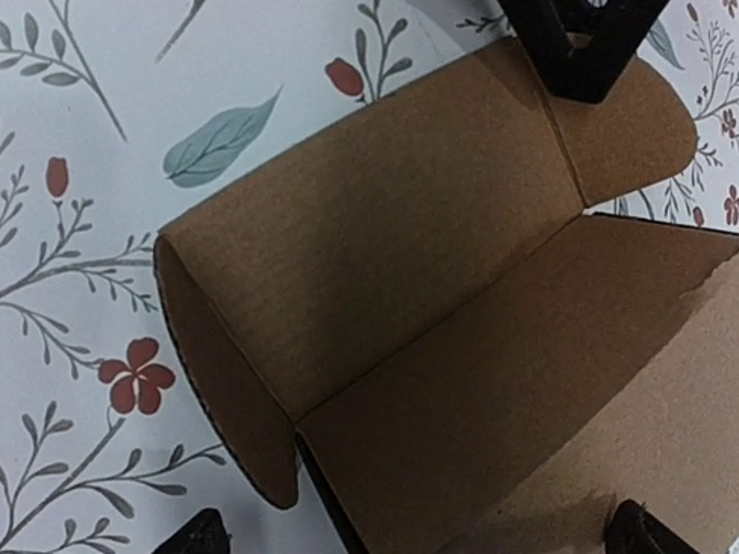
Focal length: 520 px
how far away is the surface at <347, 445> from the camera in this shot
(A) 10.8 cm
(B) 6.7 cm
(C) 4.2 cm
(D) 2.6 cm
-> A
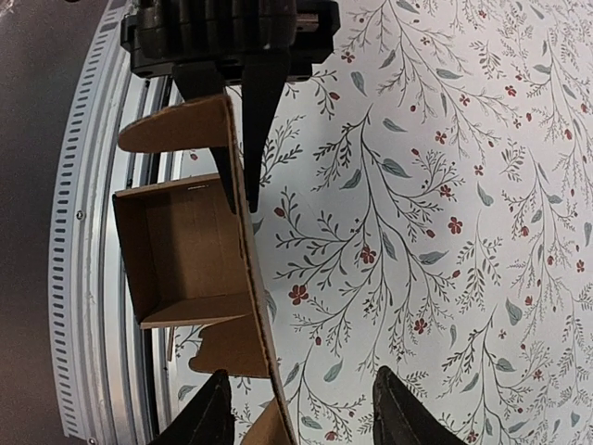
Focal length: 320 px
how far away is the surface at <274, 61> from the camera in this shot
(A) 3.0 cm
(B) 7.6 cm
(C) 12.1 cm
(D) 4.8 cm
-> C
